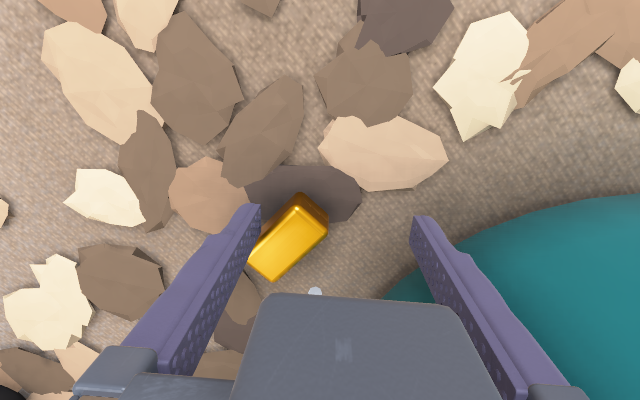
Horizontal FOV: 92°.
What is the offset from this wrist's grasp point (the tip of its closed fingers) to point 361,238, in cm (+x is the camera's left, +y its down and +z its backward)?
(-1.7, 1.1, -2.4)

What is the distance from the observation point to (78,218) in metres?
0.195

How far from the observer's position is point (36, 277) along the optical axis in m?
0.211

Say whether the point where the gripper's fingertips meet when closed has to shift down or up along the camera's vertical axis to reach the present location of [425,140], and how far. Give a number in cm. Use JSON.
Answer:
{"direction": "up", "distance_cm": 4.5}

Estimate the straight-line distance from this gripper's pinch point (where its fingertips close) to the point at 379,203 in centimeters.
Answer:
3.2

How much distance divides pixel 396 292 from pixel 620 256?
10.1 cm

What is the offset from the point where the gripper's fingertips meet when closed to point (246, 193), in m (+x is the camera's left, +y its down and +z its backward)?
(0.052, -0.017, -0.013)

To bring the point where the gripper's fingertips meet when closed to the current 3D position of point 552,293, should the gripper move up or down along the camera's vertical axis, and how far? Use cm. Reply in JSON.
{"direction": "down", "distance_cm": 2.3}

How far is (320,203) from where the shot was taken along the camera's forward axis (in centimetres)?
18.1

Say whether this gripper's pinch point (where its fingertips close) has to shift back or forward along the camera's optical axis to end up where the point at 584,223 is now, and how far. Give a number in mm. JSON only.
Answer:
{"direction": "back", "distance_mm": 23}

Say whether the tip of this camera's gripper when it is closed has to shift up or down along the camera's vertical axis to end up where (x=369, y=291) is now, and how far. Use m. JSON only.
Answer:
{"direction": "down", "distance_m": 0.048}

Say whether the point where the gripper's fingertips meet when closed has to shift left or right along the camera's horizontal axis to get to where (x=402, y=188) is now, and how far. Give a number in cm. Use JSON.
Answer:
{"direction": "right", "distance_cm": 3.9}

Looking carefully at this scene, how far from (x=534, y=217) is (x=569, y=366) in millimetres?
88

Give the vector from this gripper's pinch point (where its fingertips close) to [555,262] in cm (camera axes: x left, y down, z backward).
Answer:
(-9.1, 1.4, 3.8)

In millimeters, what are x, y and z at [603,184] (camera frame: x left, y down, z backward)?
(-159, -9, -173)

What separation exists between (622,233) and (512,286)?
2.05 inches

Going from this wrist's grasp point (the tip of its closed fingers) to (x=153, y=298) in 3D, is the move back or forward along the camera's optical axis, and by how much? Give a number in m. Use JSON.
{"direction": "forward", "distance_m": 0.045}

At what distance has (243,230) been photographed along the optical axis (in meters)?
0.136

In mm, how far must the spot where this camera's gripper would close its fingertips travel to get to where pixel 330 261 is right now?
41

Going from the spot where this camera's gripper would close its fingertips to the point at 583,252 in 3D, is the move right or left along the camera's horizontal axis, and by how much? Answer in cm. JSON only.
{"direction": "right", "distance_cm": 10.1}
